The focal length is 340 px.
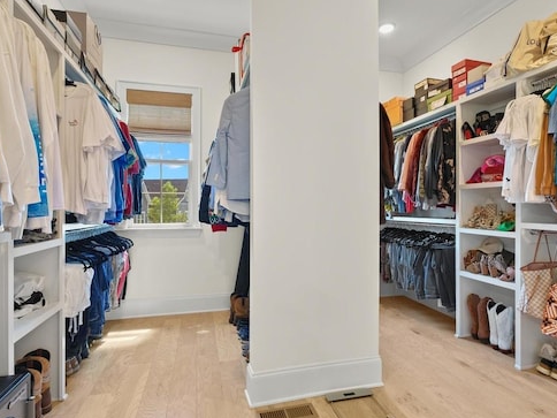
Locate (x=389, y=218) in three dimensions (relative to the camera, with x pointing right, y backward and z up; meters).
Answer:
(1.30, -3.88, -0.11)

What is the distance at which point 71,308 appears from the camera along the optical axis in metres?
1.86

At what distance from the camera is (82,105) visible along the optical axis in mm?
1907

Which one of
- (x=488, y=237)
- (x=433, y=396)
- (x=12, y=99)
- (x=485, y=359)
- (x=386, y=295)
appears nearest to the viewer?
(x=12, y=99)

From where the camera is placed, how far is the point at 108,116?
6.41ft

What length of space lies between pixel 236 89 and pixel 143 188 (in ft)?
4.90

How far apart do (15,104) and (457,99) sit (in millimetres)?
2909

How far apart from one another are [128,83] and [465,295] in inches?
141

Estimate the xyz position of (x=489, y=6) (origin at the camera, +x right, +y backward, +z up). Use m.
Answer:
(1.84, -2.88, 1.76)

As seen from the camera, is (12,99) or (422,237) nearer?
(12,99)

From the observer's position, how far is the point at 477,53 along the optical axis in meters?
3.11

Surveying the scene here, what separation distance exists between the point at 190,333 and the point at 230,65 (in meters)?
2.63

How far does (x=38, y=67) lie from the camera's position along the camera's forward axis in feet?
4.68

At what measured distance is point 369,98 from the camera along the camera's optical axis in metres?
1.88

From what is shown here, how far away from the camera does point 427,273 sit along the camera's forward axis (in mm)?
2910

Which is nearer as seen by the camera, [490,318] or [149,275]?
[490,318]

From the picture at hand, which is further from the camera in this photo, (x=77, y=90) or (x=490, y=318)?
(x=490, y=318)

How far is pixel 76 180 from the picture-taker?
1.87 metres

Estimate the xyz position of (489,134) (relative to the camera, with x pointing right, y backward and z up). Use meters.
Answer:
(1.59, -2.48, 0.56)

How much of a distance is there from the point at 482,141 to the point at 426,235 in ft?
3.75

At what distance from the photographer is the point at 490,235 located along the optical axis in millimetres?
2425

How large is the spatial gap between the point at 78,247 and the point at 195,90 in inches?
73.9

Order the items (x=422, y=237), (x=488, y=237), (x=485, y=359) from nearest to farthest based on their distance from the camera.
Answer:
(x=485, y=359), (x=488, y=237), (x=422, y=237)
